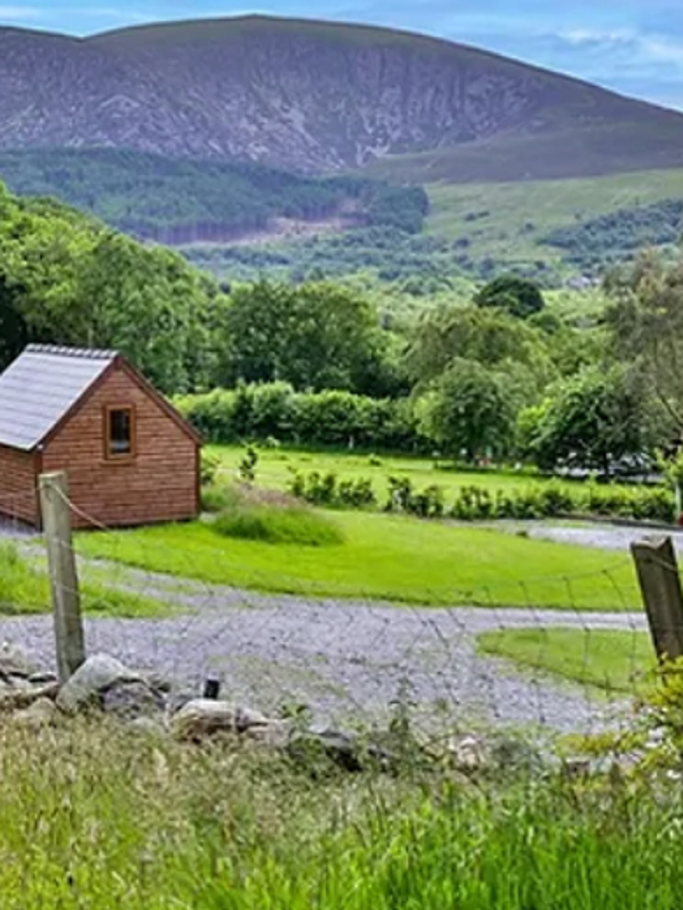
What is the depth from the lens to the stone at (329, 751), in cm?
512.9
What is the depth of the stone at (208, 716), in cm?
574.2
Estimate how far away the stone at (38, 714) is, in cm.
573.8
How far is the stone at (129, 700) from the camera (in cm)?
614.8
